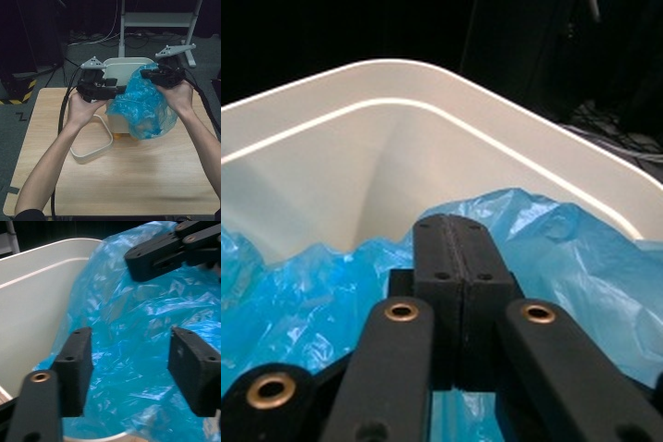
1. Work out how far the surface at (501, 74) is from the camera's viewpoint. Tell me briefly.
4.9 feet, roughly.
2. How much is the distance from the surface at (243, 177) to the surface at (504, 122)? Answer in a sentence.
They're about 0.4 feet apart.
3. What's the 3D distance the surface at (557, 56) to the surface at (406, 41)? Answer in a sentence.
I'd say 1.8 feet.
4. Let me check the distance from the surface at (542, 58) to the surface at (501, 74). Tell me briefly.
About 0.5 feet apart.
